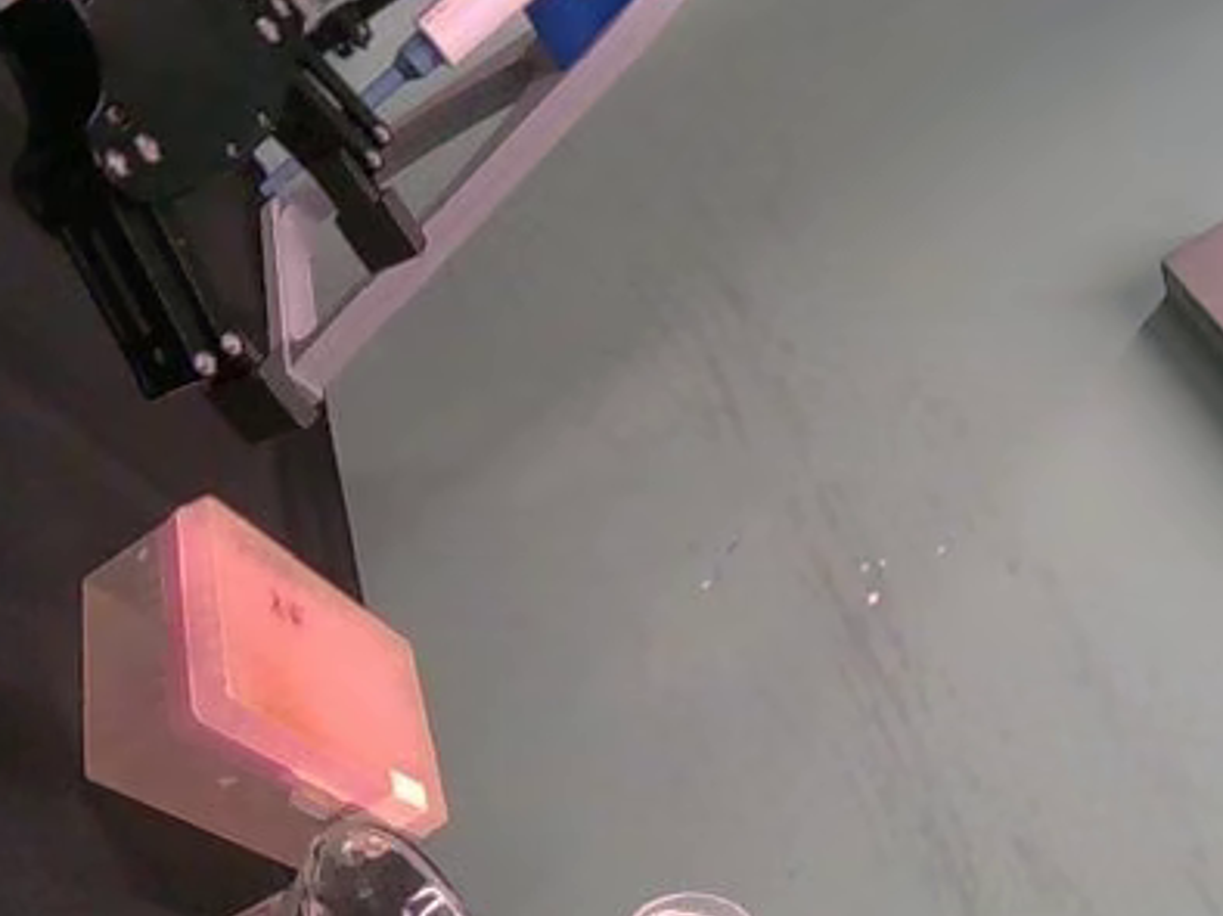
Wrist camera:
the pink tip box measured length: 138 mm
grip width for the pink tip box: 94 mm
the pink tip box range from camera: 357 mm
